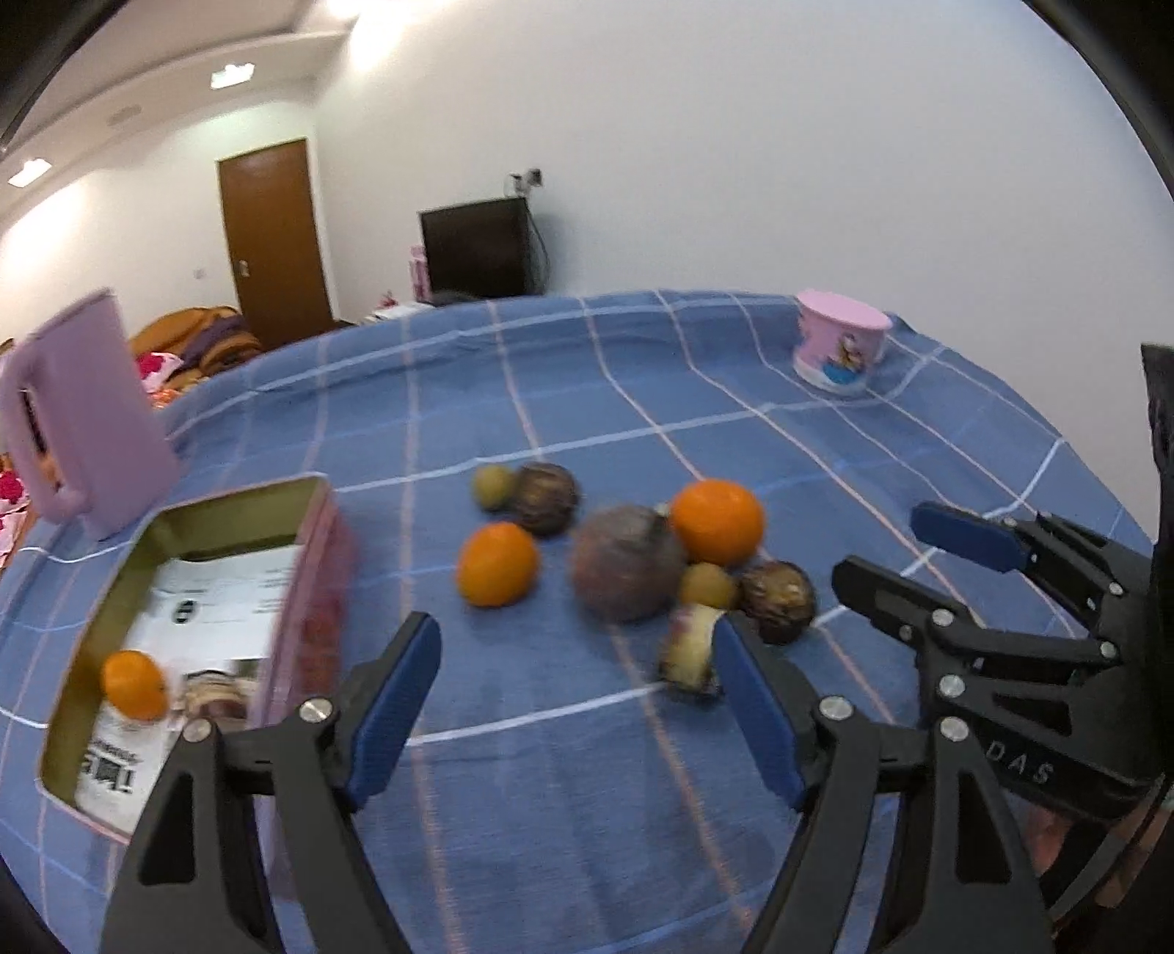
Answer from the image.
Operator: Can you estimate how wide the orange at pixel (499, 561) actually is in millimeters? Say it as you would aloud.
Robot: Thirty-six millimetres.
Operator: Depth of the orange at pixel (499, 561) from the viewer in millimeters? Say it as you would aloud.
Robot: One hundred eighty-nine millimetres.
Operator: how far away is the pink tin at pixel (841, 346) from the camera in this shot
Answer in millimeters. Say it as you would aloud.
Robot: Three hundred forty-eight millimetres.
